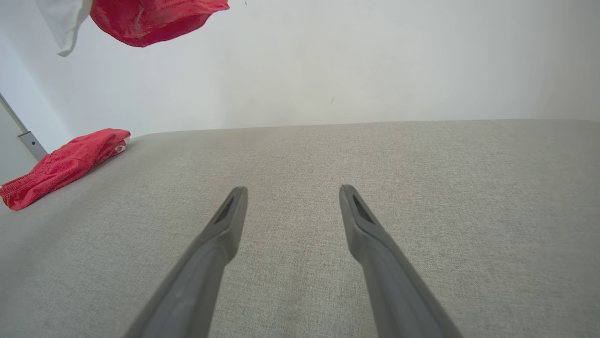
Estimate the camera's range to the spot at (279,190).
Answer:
The spot at (279,190) appears at a camera distance of 273 millimeters.
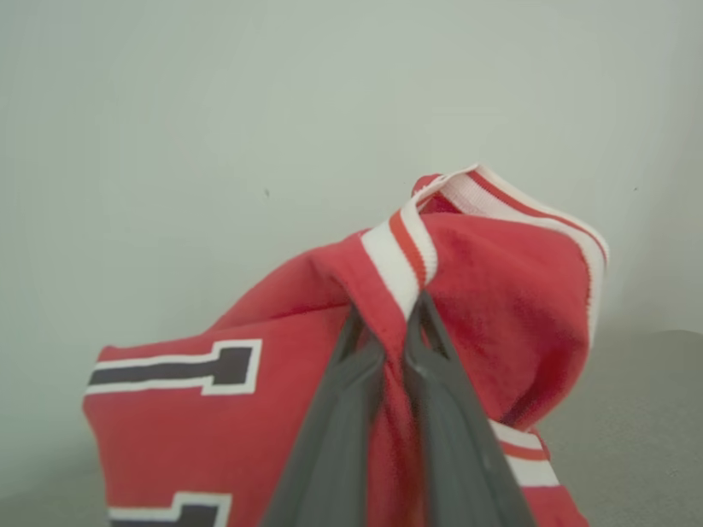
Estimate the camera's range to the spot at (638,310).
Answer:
The spot at (638,310) appears at a camera distance of 805 millimeters.
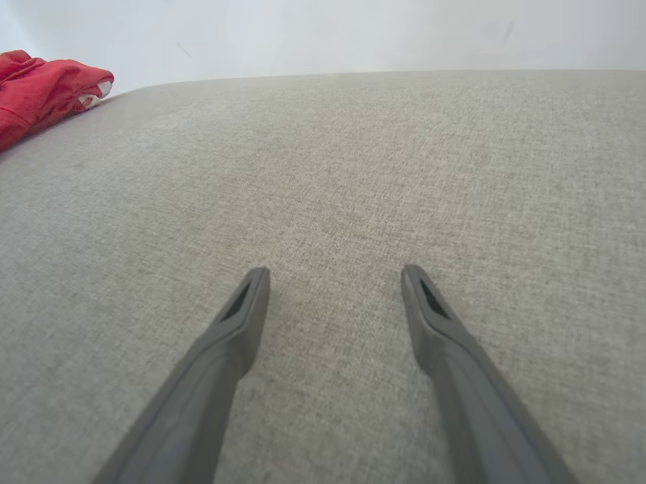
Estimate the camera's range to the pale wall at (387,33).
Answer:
The pale wall at (387,33) appears at a camera distance of 470 millimeters.
